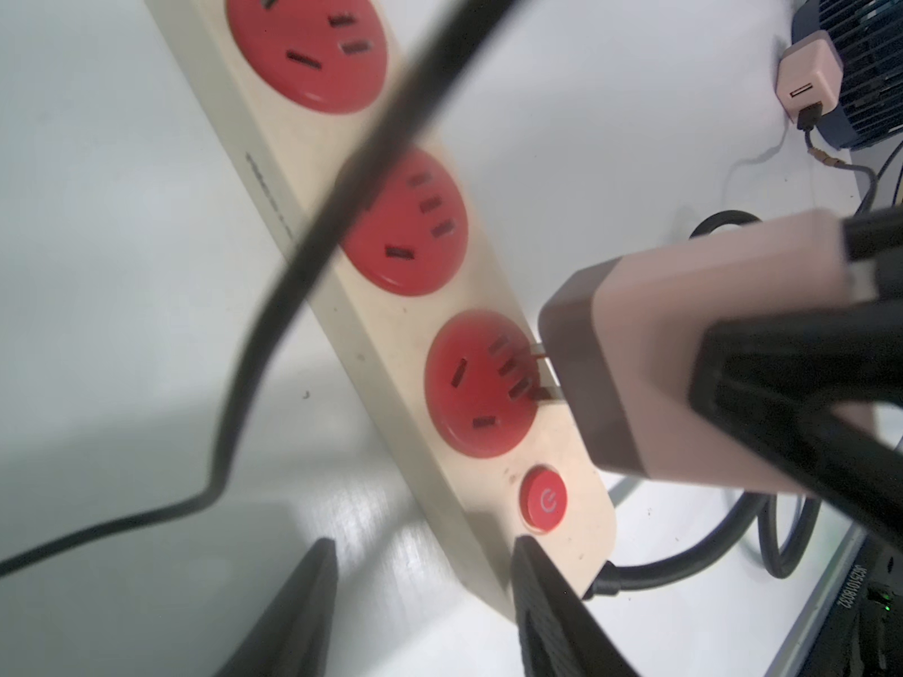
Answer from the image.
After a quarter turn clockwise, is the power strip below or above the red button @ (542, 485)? Above.
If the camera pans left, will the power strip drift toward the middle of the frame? Yes.
